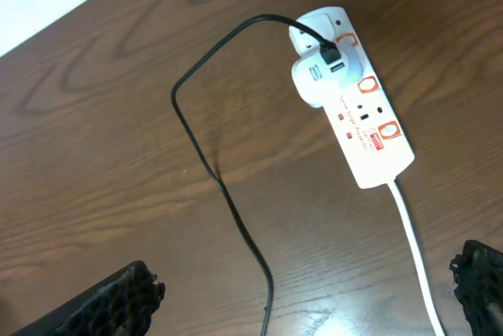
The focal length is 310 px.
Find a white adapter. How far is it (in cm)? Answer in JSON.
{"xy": [339, 85], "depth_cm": 30.0}
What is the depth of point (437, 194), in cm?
32.3
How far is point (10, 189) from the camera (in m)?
0.475
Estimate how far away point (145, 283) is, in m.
0.091
